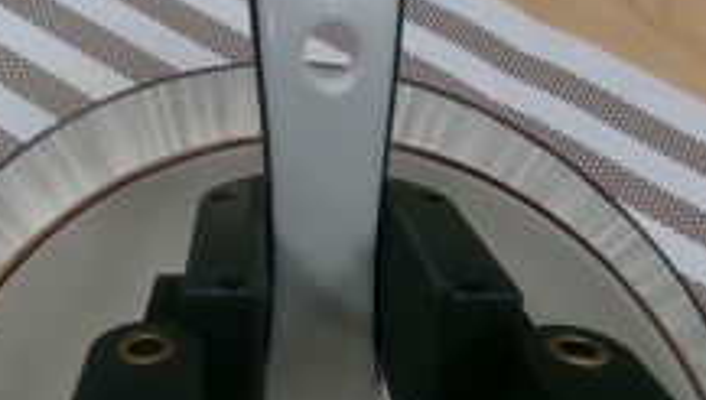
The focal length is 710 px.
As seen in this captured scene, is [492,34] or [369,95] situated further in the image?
[492,34]

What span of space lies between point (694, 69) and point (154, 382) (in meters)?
0.224

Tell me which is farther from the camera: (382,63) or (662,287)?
(662,287)

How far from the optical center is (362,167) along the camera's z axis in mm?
89

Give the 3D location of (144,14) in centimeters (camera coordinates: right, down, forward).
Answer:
(-6.5, -5.8, 21.5)

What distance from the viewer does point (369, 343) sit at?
9.9cm

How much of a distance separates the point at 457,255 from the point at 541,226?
8.2 cm

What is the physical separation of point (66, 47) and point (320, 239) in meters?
0.148

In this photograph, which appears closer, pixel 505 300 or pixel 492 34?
pixel 505 300

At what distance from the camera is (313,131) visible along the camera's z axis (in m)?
0.087

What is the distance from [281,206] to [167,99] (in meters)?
0.076

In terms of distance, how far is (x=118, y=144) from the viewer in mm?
151

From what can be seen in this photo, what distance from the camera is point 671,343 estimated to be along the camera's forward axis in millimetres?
154

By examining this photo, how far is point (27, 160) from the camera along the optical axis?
148mm

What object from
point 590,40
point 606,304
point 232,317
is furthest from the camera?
point 590,40

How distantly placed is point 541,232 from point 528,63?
0.086m

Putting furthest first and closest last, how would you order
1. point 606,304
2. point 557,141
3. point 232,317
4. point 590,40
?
point 590,40
point 557,141
point 606,304
point 232,317

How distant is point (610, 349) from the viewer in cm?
7.7

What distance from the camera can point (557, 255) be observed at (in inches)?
6.31

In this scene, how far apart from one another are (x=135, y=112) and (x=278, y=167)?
78 mm

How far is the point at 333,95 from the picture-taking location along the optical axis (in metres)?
0.085

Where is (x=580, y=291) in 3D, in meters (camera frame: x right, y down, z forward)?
(0.047, 0.019, 0.157)

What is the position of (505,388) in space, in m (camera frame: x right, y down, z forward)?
(0.016, 0.021, 0.081)
